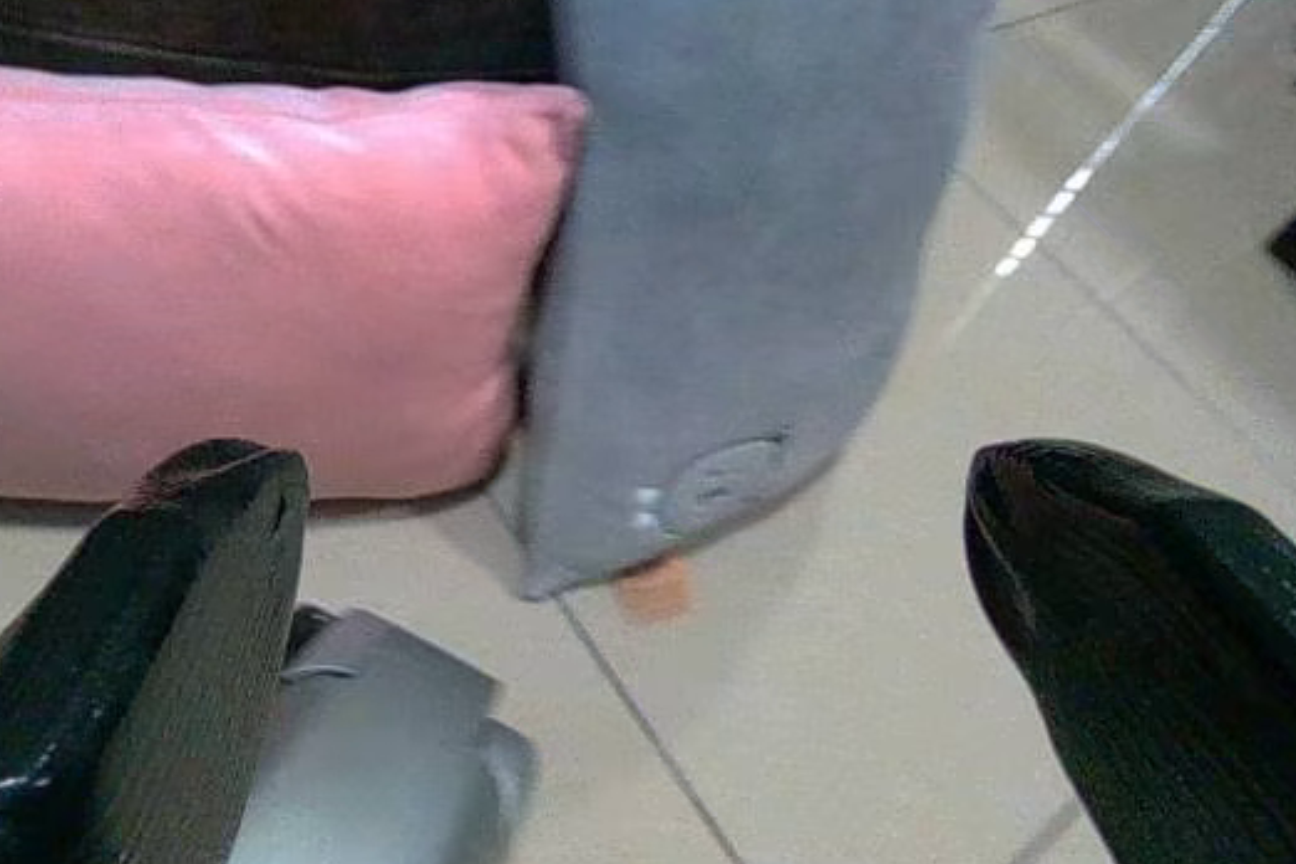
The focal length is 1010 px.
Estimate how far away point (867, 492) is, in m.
0.676
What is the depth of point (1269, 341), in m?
0.866
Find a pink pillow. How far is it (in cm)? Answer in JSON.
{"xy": [43, 281], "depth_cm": 41.3}
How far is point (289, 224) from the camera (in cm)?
41.6
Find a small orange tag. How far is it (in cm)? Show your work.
Position in the image: (654, 592)
Endpoints: (621, 604), (692, 580)
Size in the image = √((692 - 621)² + (604 - 580)²) = 75 px
Actual size ≈ 4.7 cm
Depth = focal length · actual size / size in the image = 1010 · 4.7 / 75 = 63.3 cm
